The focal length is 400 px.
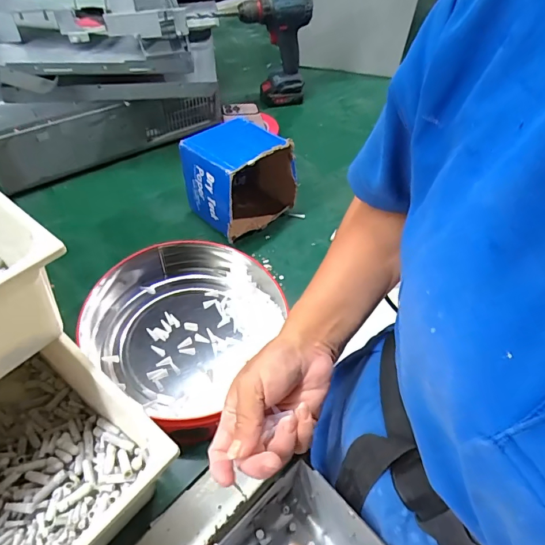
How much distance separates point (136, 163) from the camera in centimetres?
74.4

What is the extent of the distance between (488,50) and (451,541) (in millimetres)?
274

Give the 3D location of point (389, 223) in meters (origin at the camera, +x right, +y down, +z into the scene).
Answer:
(0.103, -0.043, 0.352)

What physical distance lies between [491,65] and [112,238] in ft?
1.94

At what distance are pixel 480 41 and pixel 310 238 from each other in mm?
477

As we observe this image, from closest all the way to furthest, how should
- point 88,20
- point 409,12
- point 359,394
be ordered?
1. point 359,394
2. point 88,20
3. point 409,12

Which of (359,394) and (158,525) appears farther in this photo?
(158,525)

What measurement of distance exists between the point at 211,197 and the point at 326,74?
0.59 m

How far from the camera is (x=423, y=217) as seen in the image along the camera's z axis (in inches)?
8.67

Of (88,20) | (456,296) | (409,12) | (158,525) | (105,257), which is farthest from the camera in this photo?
(409,12)

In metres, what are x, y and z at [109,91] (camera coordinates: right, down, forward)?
(-0.259, -0.287, 0.646)

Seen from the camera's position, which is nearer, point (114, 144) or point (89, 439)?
point (89, 439)

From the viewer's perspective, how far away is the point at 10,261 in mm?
423

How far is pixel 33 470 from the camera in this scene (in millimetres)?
388

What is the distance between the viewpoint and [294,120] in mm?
892

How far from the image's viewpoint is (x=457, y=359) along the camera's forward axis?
0.17 meters

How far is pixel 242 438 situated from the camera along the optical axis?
0.28 meters

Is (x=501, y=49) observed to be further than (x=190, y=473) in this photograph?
No

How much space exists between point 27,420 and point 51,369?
5.7cm

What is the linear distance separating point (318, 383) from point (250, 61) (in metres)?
0.97

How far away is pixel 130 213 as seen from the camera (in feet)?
2.27

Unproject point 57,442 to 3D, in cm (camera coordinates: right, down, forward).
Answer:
(-21.4, 17.0, 40.6)

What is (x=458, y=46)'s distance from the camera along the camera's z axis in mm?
190
